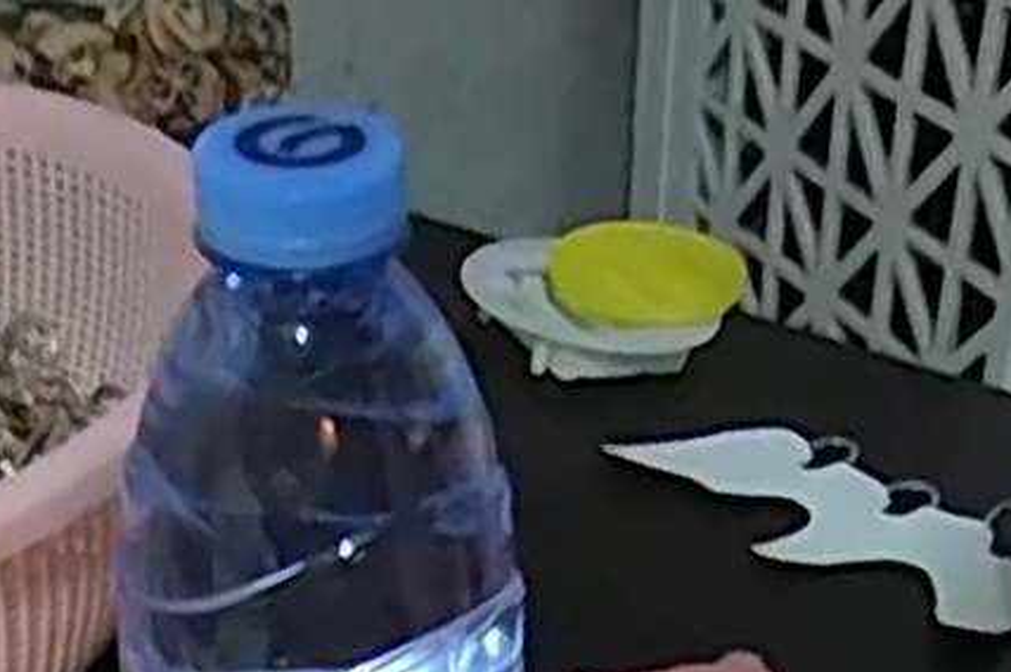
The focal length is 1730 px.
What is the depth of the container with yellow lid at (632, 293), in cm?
60.2
